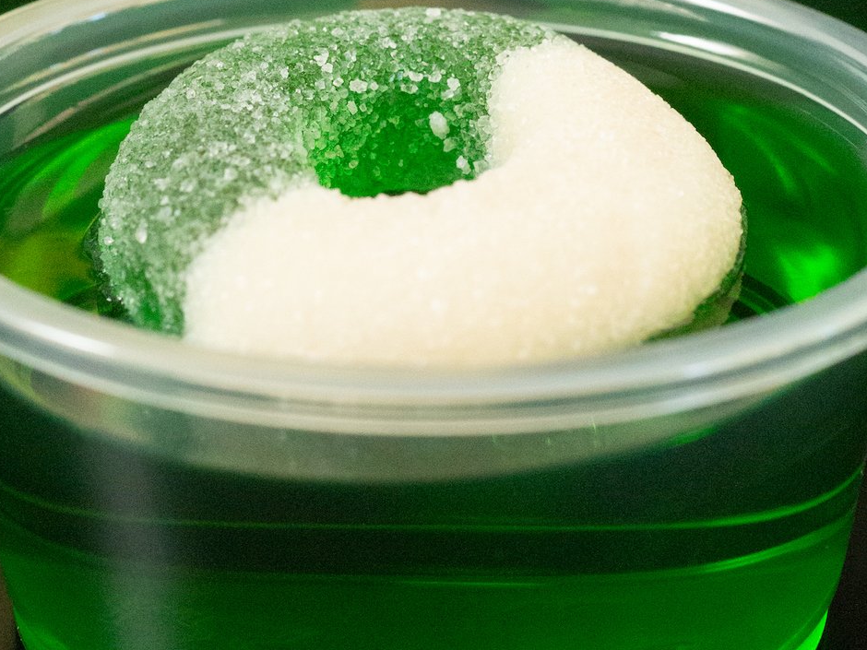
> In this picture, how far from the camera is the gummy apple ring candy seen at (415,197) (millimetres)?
177 millimetres, roughly.
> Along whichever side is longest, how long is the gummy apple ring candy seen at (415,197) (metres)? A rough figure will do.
Looks like 0.04 metres.
